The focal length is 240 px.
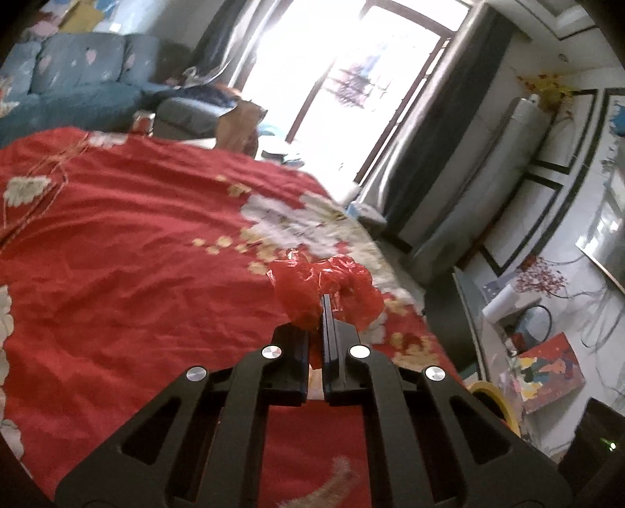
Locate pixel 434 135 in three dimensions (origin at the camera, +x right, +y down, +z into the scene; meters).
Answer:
(0.942, -0.870, 1.531)

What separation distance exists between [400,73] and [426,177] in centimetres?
105.7

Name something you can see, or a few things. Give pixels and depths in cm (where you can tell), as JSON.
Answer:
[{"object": "red flowered cloth", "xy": [137, 242], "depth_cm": 20.4}, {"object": "crumpled red plastic bag", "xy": [336, 283]}]

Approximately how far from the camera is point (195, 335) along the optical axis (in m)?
0.175

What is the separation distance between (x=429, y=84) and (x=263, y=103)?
1.632 meters

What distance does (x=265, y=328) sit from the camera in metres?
0.218

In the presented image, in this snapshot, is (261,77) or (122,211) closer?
(122,211)

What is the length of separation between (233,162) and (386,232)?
5.806 ft

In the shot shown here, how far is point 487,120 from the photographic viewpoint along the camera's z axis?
1.391 m

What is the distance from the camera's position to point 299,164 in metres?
1.107

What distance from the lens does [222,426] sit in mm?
44

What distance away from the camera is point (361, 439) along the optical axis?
16.2 cm

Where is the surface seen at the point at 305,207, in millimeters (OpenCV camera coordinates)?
(-13, -81, 470)

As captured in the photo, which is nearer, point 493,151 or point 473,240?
point 493,151

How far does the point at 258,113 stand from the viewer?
775mm

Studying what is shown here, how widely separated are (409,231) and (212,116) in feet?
6.003

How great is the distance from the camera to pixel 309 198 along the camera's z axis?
502mm
